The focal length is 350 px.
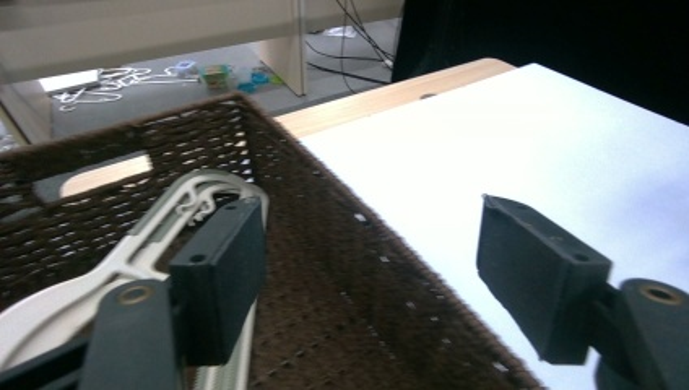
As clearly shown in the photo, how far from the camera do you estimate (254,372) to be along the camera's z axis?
0.25m

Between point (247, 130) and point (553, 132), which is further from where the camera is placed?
point (553, 132)

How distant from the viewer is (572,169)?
0.43 m

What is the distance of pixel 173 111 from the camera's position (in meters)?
0.28

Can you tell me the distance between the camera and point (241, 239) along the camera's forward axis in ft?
0.27

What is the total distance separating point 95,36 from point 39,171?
127.5 cm

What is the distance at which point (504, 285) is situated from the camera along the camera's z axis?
89 mm

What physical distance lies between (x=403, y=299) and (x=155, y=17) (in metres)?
1.45

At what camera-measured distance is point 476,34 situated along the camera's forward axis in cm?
124.4

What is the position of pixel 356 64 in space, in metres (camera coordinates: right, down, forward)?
(0.077, -0.727, 1.966)

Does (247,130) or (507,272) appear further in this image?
(247,130)

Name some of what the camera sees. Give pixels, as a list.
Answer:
- hanger (153,226)

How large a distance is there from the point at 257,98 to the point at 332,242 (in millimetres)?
1564

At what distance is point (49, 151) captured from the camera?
9.67 inches

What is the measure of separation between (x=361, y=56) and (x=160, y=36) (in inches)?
43.59

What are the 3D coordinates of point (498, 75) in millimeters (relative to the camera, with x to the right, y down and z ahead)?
(271, -207, 612)

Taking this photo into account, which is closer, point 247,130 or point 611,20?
point 247,130

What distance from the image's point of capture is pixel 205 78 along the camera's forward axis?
171.8 cm
